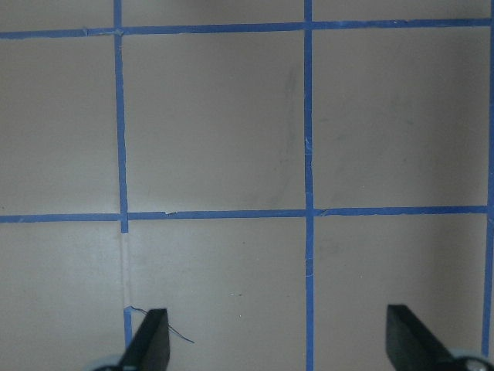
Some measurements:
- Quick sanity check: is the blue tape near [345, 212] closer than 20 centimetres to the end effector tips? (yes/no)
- No.
